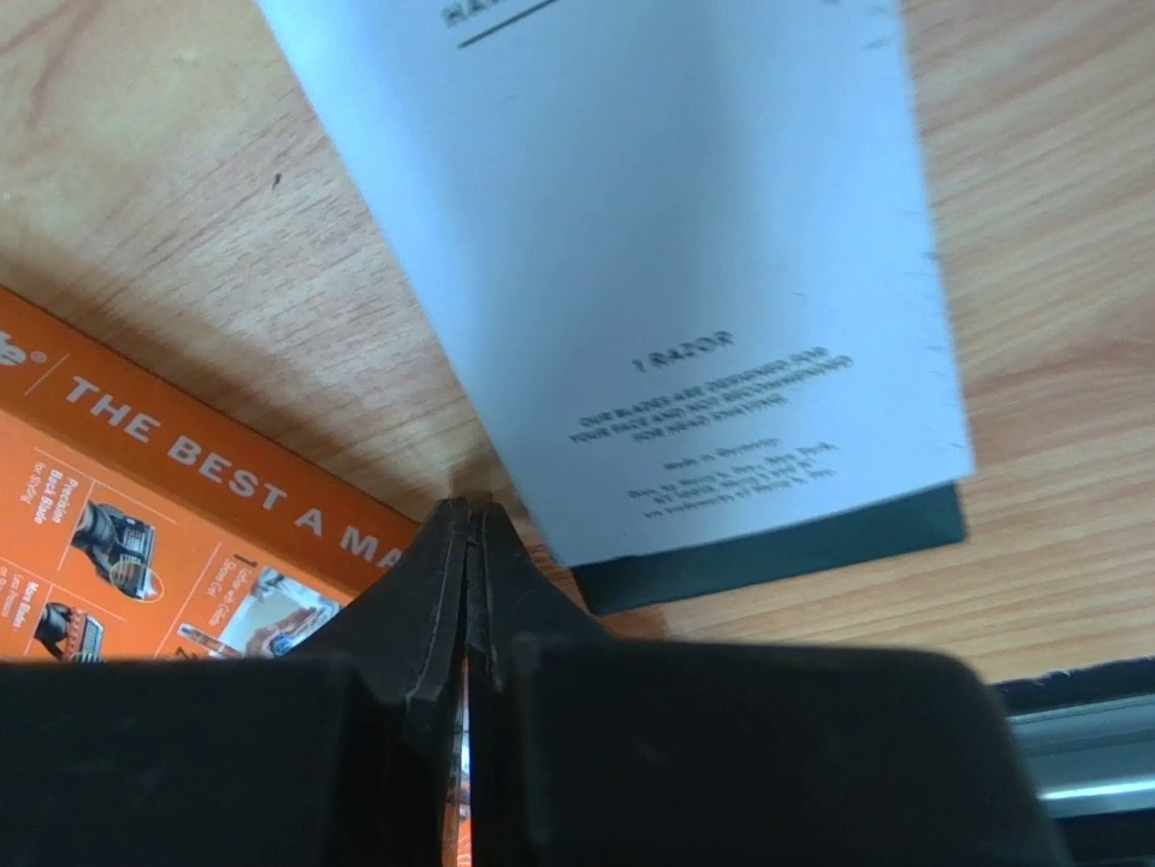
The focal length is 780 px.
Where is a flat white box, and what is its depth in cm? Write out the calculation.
Location: (645, 272)
Opposite edges: (424, 308), (929, 225)
Span in the image = √((929 - 424)² + (308 - 225)²) = 512 px
Real span ≈ 5.5 cm
Distance = focal length × real span / span in the image = 780 × 5.5 / 512 = 8.4 cm
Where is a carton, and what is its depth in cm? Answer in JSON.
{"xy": [31, 489], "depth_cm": 13.4}
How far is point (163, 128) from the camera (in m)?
0.121
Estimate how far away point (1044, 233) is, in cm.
11.0
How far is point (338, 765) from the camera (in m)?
0.036
